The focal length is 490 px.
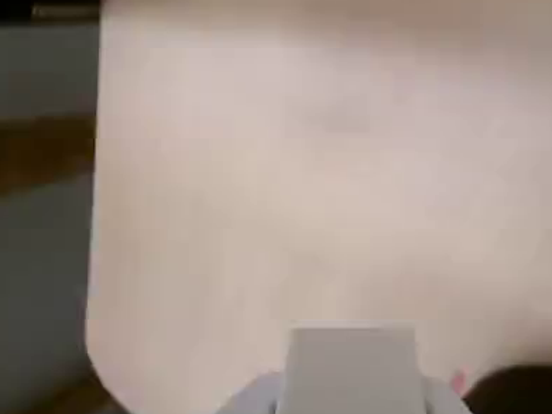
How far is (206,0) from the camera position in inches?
10.89

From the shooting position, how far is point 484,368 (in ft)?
0.797

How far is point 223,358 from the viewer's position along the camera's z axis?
1.149 feet

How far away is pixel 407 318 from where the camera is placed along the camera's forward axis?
0.859 ft

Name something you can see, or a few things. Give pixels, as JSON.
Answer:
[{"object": "small off-white cube block", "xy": [349, 407]}]
